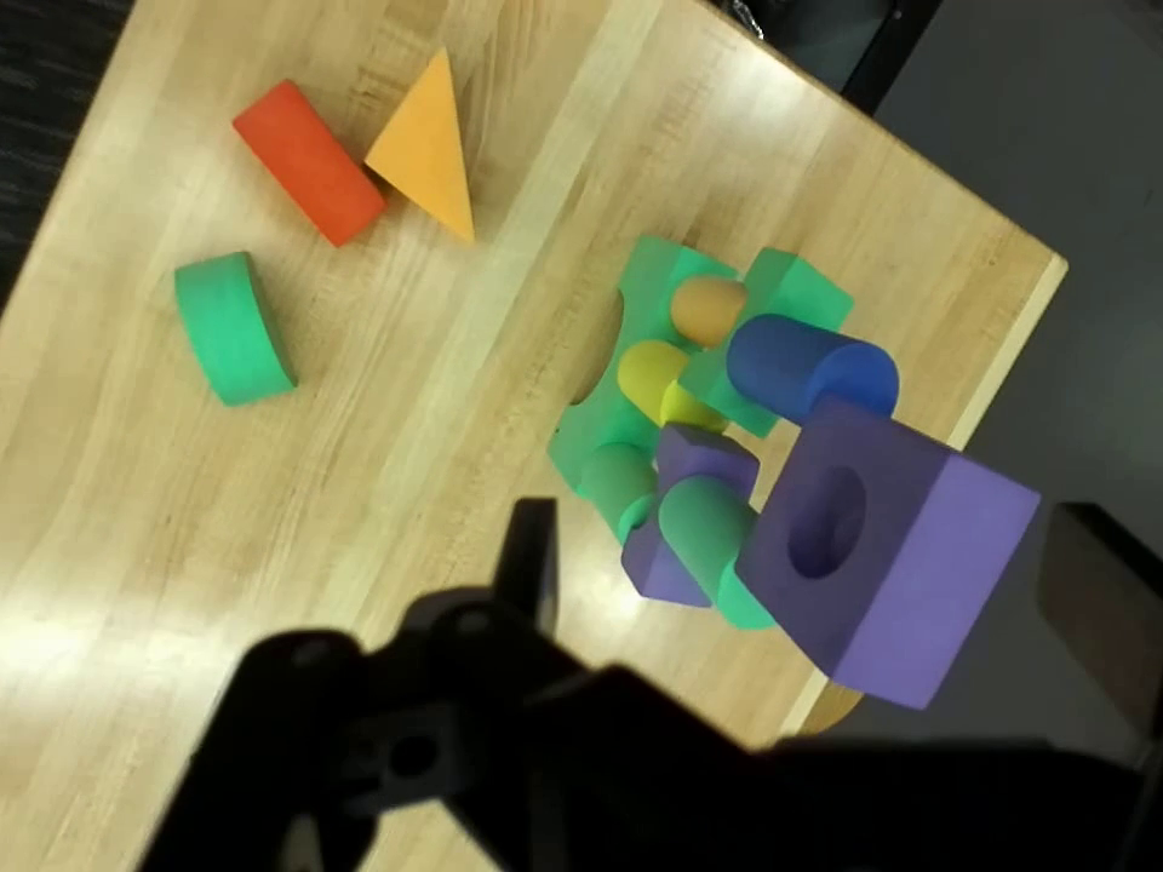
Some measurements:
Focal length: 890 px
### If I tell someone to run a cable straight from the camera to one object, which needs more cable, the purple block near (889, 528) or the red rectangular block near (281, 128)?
The red rectangular block

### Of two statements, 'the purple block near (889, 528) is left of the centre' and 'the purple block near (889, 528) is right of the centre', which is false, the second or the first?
The first

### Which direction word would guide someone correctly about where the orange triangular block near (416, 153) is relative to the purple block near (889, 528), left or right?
Left

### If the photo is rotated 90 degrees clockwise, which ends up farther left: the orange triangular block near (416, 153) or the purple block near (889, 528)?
The purple block

